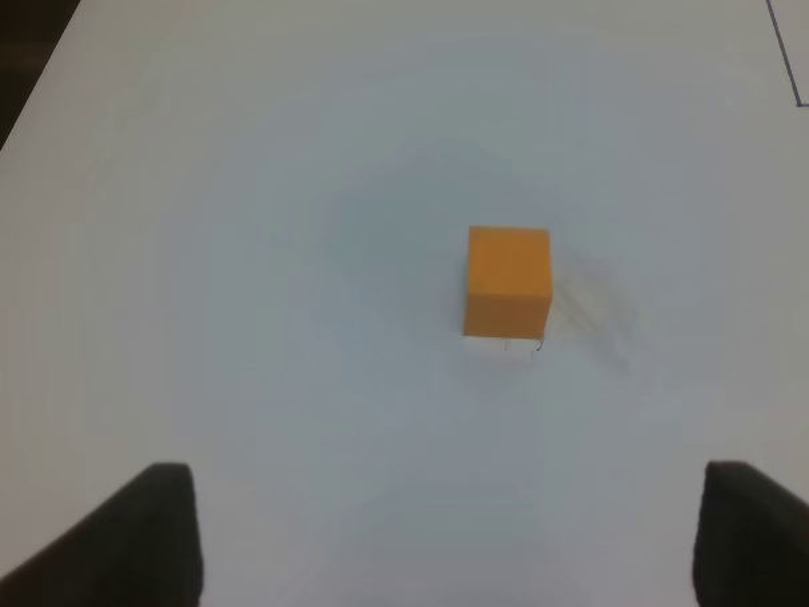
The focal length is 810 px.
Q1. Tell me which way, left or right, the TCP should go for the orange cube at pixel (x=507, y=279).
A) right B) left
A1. A

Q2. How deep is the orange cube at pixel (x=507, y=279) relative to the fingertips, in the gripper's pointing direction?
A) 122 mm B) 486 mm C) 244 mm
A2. C

